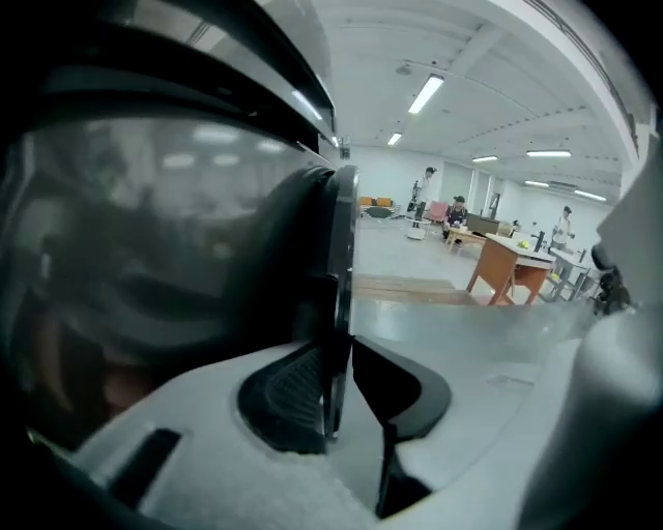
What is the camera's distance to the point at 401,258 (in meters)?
2.338

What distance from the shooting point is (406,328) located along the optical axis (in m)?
0.795

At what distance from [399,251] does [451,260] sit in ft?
3.045

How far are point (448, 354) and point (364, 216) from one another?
528.5 centimetres

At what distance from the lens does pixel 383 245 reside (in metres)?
2.871

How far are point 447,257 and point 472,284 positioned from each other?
1452mm

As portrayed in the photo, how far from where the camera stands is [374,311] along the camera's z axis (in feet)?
3.066

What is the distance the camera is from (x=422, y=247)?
2873mm

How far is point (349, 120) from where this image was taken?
3.338 metres

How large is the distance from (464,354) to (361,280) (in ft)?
3.492

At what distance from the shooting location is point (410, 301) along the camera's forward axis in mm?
1099

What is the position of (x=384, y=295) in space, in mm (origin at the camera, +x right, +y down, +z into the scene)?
(392, 268, 1198)

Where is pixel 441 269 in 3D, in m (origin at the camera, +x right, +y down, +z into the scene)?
(1.536, 0.111, 2.009)

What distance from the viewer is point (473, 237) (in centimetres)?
225.1

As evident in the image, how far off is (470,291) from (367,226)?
3330mm

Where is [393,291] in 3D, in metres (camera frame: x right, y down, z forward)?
(0.495, 0.254, 1.287)

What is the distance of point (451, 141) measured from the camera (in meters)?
3.242
